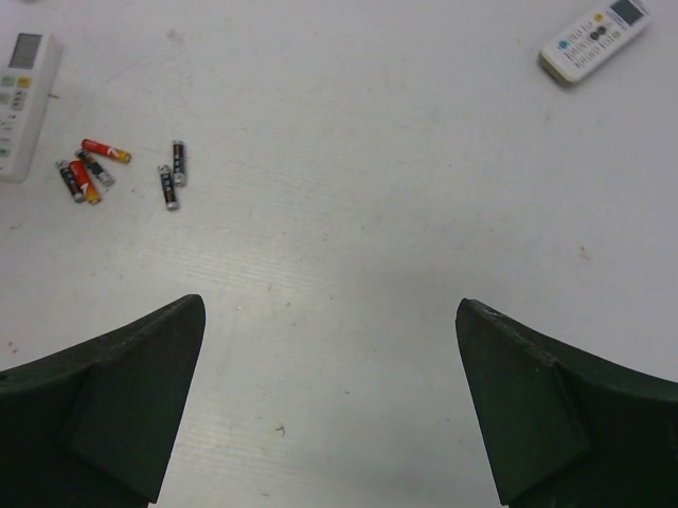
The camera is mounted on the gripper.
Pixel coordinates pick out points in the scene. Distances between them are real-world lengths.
(1) How far does pixel (146, 366) sit from pixel (314, 216)?
Solution: 28.4 cm
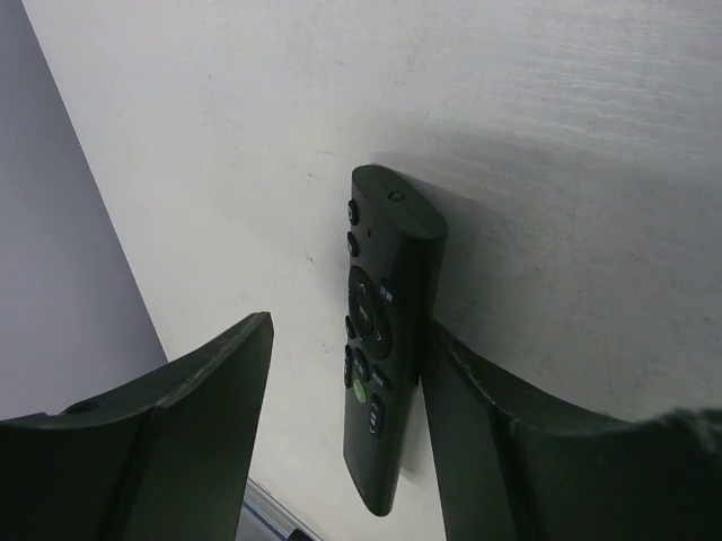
(2) How far does pixel (187, 43) sit from pixel (496, 204)?
Solution: 12.4 cm
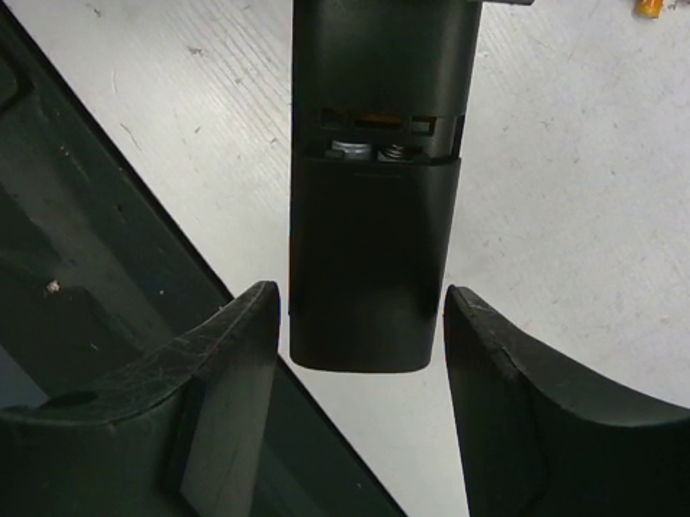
(3) How far does pixel (90, 437) sit from pixel (529, 246)?
Solution: 27.5 cm
